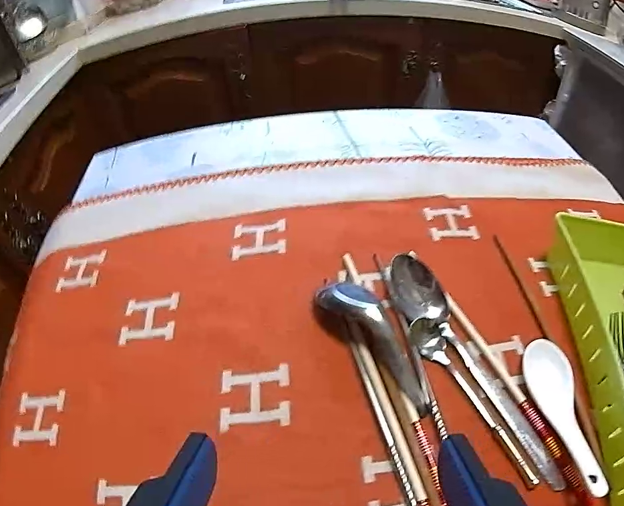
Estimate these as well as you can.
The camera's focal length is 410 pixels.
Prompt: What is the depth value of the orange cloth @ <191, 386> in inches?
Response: 10 inches

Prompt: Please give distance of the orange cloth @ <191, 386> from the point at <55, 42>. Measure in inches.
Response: 37 inches

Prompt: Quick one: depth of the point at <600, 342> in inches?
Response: 9 inches

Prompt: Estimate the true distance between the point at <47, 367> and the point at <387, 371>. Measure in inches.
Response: 10 inches

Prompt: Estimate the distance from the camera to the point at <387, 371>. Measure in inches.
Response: 10 inches

